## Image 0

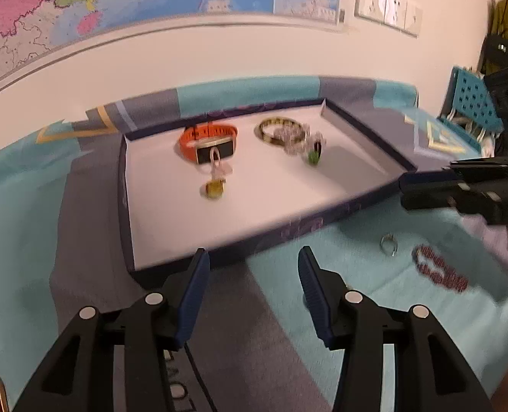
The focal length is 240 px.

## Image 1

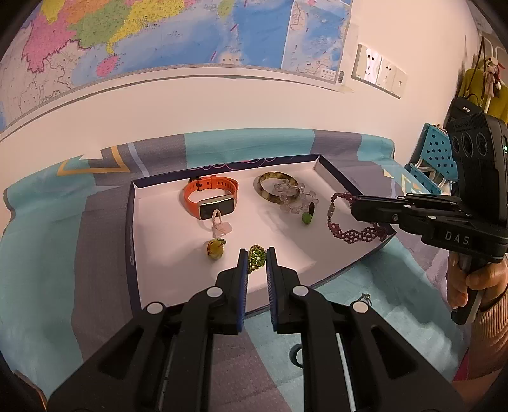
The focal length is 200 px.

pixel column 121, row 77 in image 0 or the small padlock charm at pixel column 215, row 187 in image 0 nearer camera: The small padlock charm at pixel column 215, row 187 in image 0
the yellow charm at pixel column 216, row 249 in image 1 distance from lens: 19 centimetres
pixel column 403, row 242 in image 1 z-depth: 24 centimetres
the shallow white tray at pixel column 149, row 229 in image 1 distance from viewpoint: 20 centimetres
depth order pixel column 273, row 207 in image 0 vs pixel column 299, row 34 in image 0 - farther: Pixel column 299, row 34 in image 0
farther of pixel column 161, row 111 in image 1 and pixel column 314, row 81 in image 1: Pixel column 314, row 81 in image 1
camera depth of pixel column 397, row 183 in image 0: 21 centimetres
